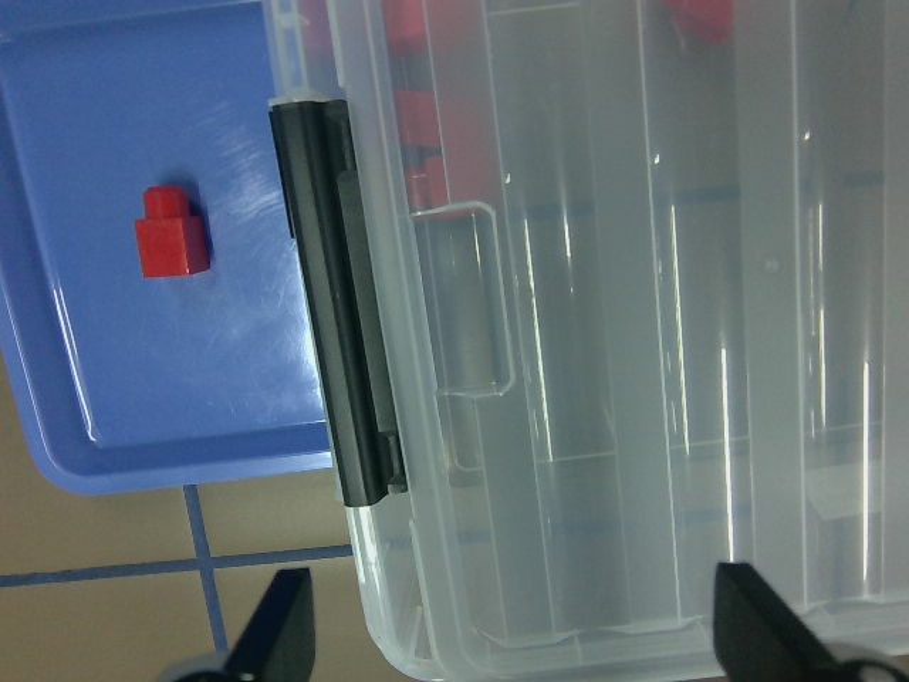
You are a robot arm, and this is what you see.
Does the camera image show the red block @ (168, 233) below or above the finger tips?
above
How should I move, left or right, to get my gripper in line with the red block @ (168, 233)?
left
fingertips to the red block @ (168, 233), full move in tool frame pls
left: 7.7 inches; up: 3.8 inches; forward: 10.3 inches
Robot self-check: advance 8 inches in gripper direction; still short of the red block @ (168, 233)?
yep
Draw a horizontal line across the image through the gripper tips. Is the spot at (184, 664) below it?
yep
